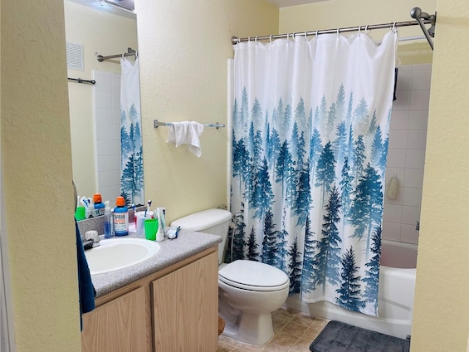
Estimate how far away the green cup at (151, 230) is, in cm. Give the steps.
Edge pixels: (152, 218), (152, 240)
Real span across the line of sight ~ 11.6 cm
Span in the image = 240 - 218 = 22 px
Focal length ~ 390 px
Depth = focal length * real span / span in the image = 390 * 11.6 / 22 = 205.6 cm
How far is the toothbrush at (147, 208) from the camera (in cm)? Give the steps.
Edge pixels: (150, 199), (145, 217)
Real span across the line of sight ~ 10.5 cm
Span in the image = sqrt((150 - 145)**2 + (217 - 199)**2) = 19 px
Depth = focal length * real span / span in the image = 390 * 10.5 / 19 = 215.5 cm
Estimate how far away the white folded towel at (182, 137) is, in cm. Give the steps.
Edge pixels: (168, 129), (204, 129)
Real span across the line of sight ~ 21.8 cm
Span in the image = 204 - 168 = 36 px
Depth = focal length * real span / span in the image = 390 * 21.8 / 36 = 236.2 cm
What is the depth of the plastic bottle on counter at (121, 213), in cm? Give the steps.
Edge pixels: (120, 195), (120, 236)
Real span across the line of sight ~ 21.3 cm
Span in the image = 236 - 195 = 41 px
Depth = focal length * real span / span in the image = 390 * 21.3 / 41 = 202.6 cm
